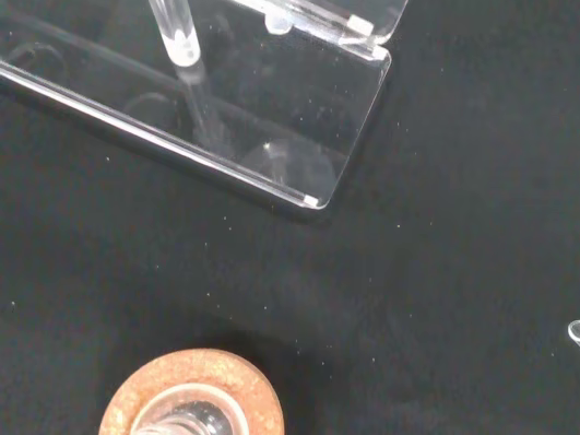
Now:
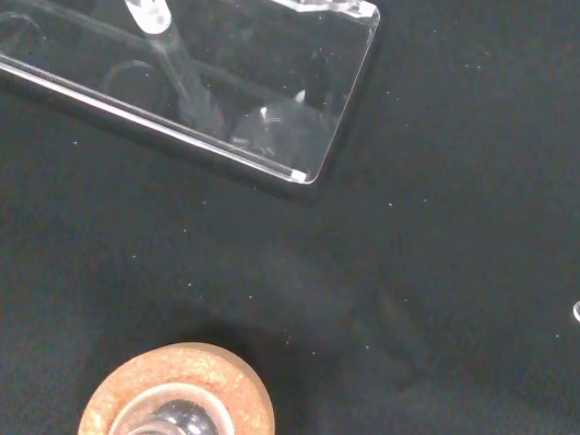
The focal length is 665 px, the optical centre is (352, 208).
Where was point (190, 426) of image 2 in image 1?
[208, 425]
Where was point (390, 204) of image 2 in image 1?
[397, 230]
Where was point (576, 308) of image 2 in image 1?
[570, 327]
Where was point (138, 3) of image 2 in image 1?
[172, 37]
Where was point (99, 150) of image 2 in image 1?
[129, 168]
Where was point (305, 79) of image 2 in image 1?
[321, 110]
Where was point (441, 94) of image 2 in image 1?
[445, 128]
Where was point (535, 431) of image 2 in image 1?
out of view
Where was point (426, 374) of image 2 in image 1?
[428, 387]
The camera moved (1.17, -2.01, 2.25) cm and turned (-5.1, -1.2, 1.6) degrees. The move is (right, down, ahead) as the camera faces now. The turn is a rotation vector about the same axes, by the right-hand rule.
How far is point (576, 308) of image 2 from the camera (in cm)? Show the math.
In image 1: (570, 327)
Lens distortion: small
Corrected for the turn = (570, 327) rotated by (5.1, 1.2, -1.6) degrees = (585, 261)
Shift in y = 261 - 308 = -47 px
Pixels from centre = 261 - 208 = 53 px
Depth = (focal length * move down - pixels from centre * move ahead) / shift = (665 * (-2.01) - 53 * 2.25) / (-47) = (-1336.65 - 119.25) / (-47) = -1455.9 / (-47) = 31.0 cm
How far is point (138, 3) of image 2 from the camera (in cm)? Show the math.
In image 1: (172, 37)
Lens distortion: small
Corrected for the turn = (172, 37) rotated by (5.1, 1.2, -1.6) degrees = (177, -22)
Shift in x = 177 - 138 = 39 px
Pixels from centre = 177 - 352 = -175 px
Depth = (focal length * move right - pixels from centre * move ahead) / shift = (665 * 1.17 - (-175) * 2.25) / 39 = (778.05 - (-393.75)) / 39 = 1171.8 / 39 = 30.0 cm
